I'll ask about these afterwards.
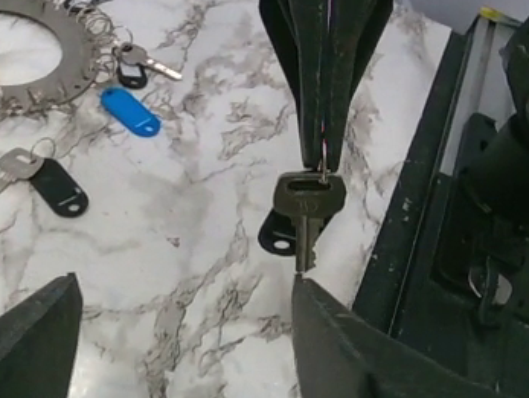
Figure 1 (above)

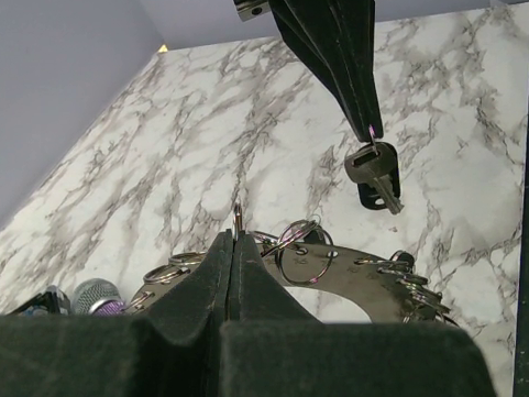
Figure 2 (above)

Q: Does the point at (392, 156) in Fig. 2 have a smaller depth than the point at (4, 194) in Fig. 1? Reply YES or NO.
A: YES
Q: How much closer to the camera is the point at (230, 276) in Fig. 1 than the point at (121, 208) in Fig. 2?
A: 264 mm
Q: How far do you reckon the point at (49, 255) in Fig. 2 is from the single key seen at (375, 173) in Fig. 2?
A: About 519 mm
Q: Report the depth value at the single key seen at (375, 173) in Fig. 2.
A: About 219 mm
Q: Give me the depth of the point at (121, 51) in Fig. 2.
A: About 878 mm
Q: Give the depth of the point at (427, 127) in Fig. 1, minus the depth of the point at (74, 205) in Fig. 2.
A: -145 mm
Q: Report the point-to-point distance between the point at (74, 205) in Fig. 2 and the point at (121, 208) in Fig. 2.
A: About 97 mm
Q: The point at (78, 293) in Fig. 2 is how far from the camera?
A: About 447 mm
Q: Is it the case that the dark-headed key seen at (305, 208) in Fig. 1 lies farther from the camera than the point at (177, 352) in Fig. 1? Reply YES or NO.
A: NO
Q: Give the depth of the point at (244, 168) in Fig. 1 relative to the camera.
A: About 401 mm
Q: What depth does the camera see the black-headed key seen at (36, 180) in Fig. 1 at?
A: About 337 mm
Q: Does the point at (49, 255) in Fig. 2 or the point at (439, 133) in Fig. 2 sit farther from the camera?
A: The point at (49, 255) in Fig. 2
